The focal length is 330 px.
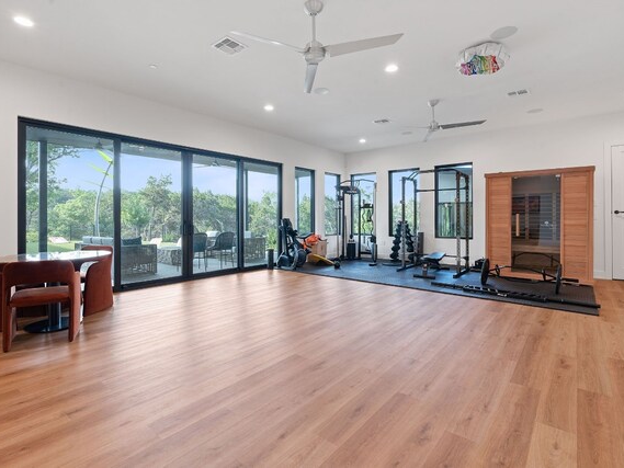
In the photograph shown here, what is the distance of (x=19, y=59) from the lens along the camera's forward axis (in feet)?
13.4

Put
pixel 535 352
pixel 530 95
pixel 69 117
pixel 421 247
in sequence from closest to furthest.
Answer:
pixel 535 352 < pixel 69 117 < pixel 530 95 < pixel 421 247

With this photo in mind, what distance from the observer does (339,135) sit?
318 inches

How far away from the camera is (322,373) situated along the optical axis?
250 cm

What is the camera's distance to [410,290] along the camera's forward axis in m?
5.33

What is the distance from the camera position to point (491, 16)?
3312 mm

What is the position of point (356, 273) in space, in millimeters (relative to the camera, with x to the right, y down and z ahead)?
(958, 850, 7078)

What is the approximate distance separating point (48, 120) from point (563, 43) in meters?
6.58

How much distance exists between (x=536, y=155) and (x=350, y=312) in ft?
19.5

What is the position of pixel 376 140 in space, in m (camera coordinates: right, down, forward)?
(1.69, -2.44, 8.65)

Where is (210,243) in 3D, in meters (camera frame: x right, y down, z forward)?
(-2.12, 0.21, 6.75)

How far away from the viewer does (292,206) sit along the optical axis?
8435 millimetres

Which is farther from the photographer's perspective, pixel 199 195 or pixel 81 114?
pixel 199 195

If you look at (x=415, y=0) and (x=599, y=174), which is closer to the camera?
(x=415, y=0)

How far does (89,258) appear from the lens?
11.6 feet

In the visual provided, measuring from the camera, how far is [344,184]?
10.3 m

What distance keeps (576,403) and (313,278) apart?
4.77 metres

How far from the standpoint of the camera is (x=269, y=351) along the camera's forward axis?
2909 millimetres

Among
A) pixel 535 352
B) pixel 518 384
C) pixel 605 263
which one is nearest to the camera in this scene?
pixel 518 384

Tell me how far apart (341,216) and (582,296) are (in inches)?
236

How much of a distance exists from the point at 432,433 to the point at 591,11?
4.10 metres

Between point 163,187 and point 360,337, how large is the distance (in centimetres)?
460

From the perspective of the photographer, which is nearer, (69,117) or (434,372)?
(434,372)
